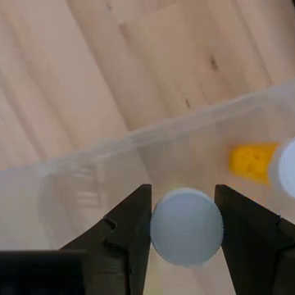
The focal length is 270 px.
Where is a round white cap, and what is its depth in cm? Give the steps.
Location: (186, 227)
Opposite edges: (186, 188), (186, 266)
Size in the image = 266 − 188 = 78 px
Real size ≈ 2.8 cm
Depth = focal length × real size ÷ size in the image = 270 × 2.8 ÷ 78 = 9.7 cm
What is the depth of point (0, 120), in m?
0.163
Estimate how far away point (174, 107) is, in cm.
17.0
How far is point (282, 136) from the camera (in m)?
0.177
